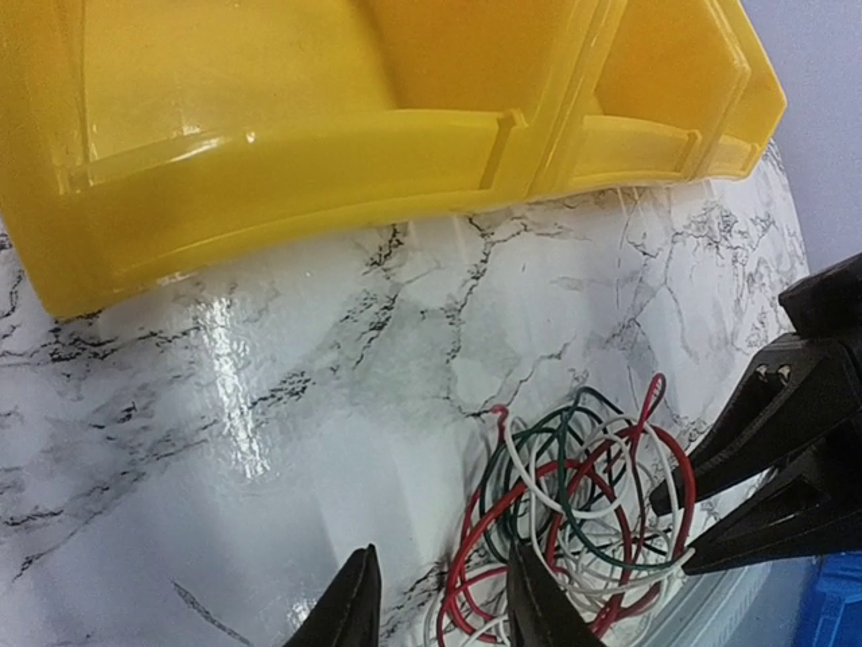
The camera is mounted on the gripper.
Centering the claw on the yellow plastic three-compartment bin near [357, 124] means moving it two centimetres to the left and nine centimetres up.
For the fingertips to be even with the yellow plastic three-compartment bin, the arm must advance three centimetres.
